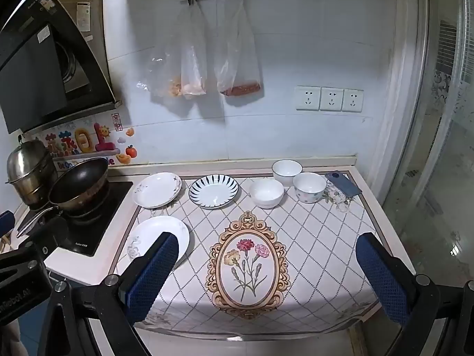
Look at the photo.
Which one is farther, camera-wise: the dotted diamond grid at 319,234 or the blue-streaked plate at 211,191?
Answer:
the blue-streaked plate
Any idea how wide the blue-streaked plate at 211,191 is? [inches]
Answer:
7.2 inches
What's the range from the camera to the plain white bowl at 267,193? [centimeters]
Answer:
75.1 centimeters
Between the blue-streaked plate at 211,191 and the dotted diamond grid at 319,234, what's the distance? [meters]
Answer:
0.415 meters
